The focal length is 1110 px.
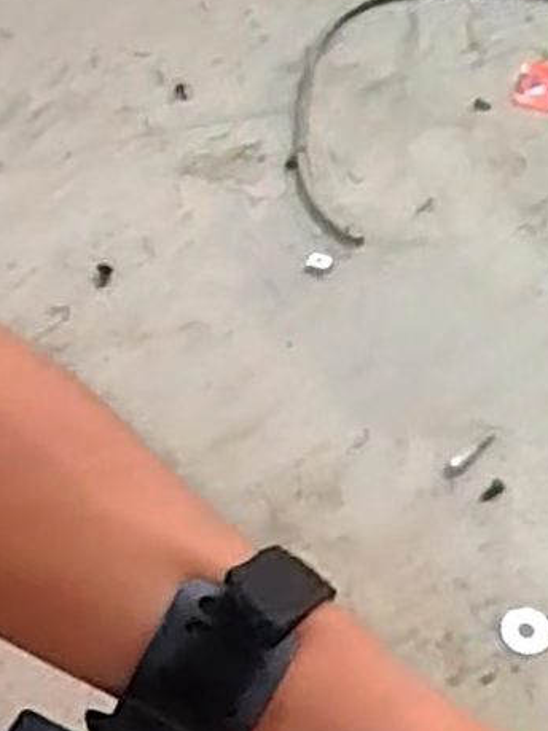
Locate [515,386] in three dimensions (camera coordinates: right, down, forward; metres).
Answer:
(0.160, 0.015, 0.753)

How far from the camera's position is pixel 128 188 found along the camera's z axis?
2.781 feet

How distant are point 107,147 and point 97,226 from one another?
78mm

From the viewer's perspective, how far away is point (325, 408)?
739 mm

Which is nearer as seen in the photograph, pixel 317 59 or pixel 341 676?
pixel 341 676

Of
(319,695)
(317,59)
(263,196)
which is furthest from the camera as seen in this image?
(317,59)

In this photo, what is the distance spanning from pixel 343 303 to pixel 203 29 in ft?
0.993

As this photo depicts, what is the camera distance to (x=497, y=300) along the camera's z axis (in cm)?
80.0

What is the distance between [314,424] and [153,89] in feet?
1.087

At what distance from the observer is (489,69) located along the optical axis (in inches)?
37.19

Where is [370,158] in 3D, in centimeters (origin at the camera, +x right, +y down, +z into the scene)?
(7.3, -15.9, 88.0)

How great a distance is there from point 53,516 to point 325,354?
19.06 inches

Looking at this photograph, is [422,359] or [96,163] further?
[96,163]

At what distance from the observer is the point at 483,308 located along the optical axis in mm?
795

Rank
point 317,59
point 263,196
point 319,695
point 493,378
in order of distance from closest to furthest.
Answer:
point 319,695, point 493,378, point 263,196, point 317,59

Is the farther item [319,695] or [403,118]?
[403,118]

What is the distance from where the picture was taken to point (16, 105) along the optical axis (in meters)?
0.883

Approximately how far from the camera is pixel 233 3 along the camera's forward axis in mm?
968

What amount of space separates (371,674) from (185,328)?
1.604 ft

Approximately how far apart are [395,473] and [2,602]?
1.440ft

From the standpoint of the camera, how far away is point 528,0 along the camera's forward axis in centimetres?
98.6

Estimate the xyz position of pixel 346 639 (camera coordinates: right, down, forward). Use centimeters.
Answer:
(2.0, 7.6, 30.7)

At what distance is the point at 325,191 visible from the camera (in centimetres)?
85.4
